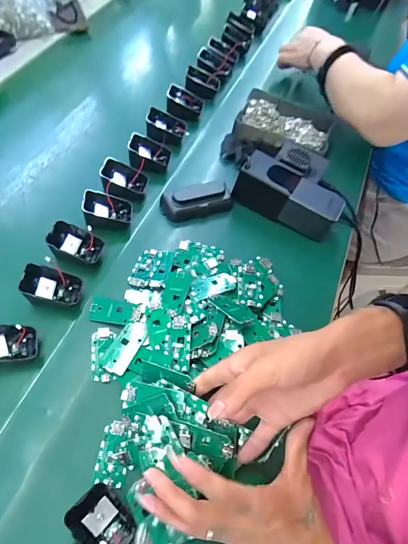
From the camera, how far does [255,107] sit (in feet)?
2.15

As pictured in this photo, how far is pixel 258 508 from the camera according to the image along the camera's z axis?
0.24 metres

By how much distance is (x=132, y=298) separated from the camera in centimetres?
41.2

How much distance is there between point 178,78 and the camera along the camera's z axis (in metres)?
1.40

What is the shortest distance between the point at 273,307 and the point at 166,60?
1189mm

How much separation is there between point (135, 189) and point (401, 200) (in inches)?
21.47

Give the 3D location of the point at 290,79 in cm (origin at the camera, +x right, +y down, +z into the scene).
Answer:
(18.4, -41.3, 81.6)

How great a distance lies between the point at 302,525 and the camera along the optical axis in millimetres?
258

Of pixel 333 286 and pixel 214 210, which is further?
pixel 333 286

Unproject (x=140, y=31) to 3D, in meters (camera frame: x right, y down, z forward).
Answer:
(-0.207, -0.733, 1.132)

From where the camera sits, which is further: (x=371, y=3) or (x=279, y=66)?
(x=371, y=3)

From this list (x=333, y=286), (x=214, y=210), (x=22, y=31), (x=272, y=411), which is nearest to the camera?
(x=272, y=411)

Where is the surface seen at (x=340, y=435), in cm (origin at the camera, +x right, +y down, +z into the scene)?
(17.2, 21.0, 41.1)

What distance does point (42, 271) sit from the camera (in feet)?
1.30

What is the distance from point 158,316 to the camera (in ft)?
1.29

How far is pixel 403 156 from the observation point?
0.66 metres

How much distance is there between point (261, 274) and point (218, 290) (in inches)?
2.69

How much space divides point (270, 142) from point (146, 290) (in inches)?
14.09

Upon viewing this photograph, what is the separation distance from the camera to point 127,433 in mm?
323

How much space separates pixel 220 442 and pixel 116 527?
123 mm

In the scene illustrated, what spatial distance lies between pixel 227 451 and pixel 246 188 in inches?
14.51

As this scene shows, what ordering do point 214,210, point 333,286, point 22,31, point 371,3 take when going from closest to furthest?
point 214,210, point 333,286, point 22,31, point 371,3

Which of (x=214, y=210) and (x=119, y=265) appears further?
(x=119, y=265)
